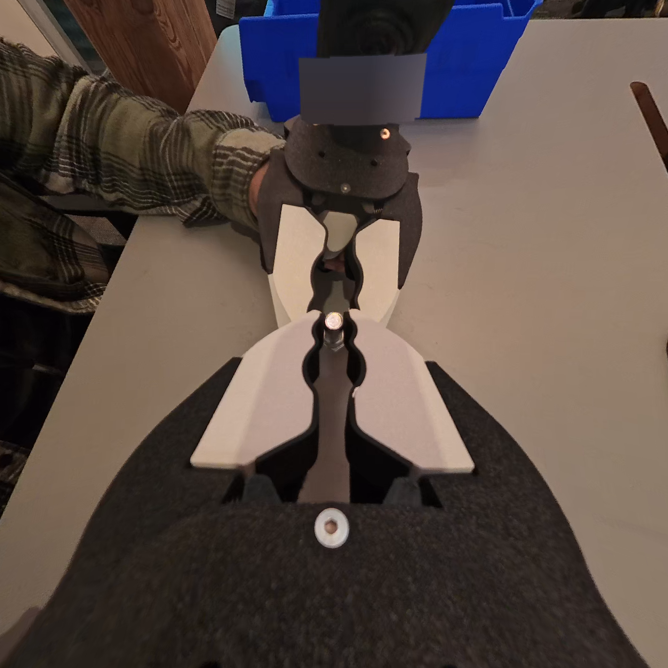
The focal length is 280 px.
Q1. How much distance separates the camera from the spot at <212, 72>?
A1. 418 mm.

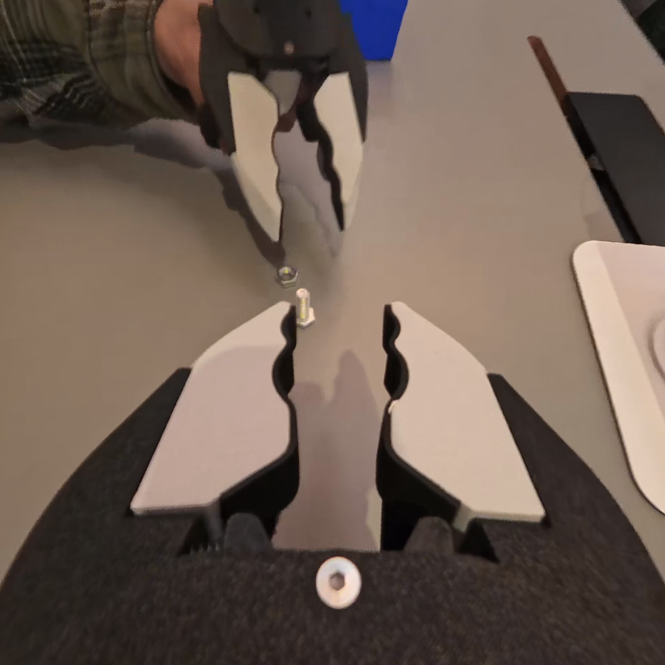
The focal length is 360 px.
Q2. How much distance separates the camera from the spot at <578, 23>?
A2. 497 mm.

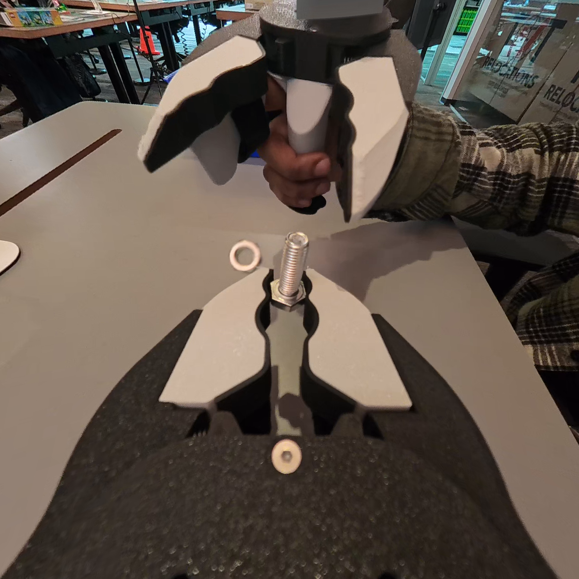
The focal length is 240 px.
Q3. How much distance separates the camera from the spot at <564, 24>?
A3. 2150 mm.

